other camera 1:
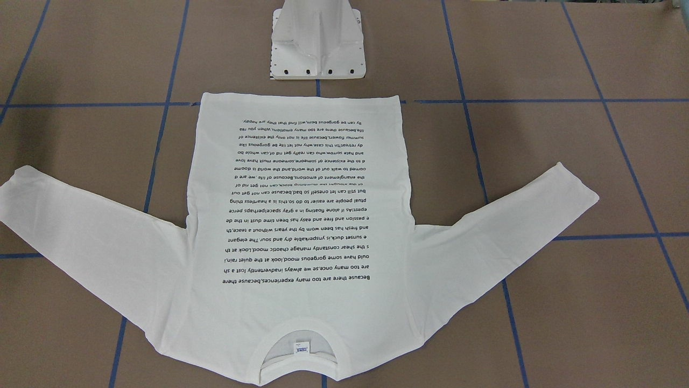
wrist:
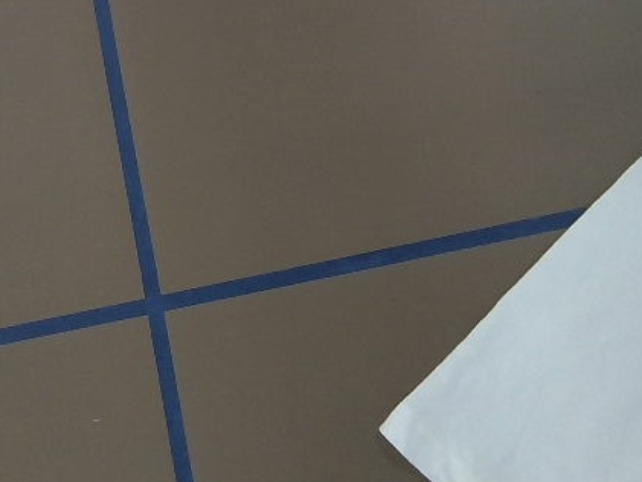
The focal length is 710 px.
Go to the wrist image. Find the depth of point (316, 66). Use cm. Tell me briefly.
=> The depth of point (316, 66) is 44.4cm.
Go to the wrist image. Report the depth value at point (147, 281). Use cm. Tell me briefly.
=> Along the camera's viewing axis, point (147, 281) is 42.7cm out.
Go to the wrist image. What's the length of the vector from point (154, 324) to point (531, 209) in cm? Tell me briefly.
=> A string stretched from point (154, 324) to point (531, 209) would measure 23.6cm.
